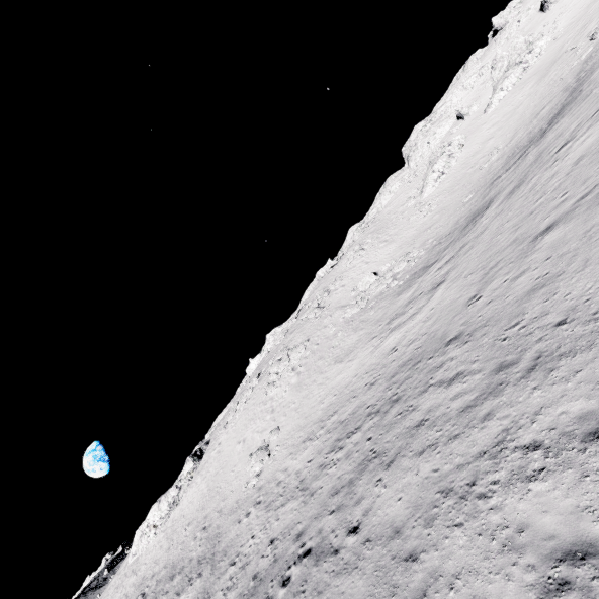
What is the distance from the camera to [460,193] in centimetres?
3740

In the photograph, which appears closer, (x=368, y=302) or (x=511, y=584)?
(x=511, y=584)

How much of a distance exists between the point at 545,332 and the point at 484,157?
38042 mm

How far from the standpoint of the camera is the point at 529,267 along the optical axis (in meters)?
13.6

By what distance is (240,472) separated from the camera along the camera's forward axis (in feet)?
99.0

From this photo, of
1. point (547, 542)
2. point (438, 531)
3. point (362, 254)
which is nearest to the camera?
point (547, 542)

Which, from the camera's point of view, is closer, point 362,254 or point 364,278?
point 364,278

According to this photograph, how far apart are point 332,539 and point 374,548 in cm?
285

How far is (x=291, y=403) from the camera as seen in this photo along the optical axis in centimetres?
3132

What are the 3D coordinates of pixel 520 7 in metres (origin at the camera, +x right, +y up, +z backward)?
(38.83, 51.20, -55.18)

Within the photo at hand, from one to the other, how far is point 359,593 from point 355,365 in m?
17.5

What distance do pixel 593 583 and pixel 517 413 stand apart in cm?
404

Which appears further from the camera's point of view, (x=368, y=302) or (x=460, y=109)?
(x=460, y=109)

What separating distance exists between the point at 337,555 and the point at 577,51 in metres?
51.9

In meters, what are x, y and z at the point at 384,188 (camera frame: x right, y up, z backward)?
(18.96, 24.51, -70.59)

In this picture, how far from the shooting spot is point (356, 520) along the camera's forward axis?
11.4 meters

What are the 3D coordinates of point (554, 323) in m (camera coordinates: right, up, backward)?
(7.88, -0.72, -9.95)

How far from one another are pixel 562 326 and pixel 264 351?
51579mm

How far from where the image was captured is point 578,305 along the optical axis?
9.68m

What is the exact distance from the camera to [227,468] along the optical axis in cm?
3347

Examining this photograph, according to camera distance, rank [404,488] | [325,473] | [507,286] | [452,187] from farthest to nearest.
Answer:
1. [452,187]
2. [325,473]
3. [507,286]
4. [404,488]

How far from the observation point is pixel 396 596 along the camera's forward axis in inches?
305

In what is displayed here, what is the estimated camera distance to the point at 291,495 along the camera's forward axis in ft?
61.7
